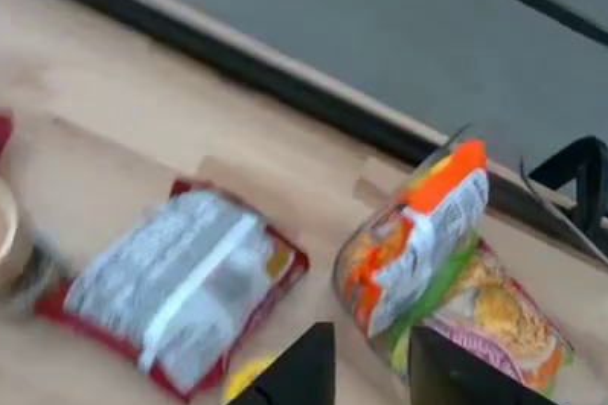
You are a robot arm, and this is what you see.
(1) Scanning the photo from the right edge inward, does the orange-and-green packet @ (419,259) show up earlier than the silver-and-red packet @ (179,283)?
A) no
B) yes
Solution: B)
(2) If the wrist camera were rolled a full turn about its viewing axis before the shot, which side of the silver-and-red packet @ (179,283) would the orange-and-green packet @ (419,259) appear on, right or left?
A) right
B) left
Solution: A)
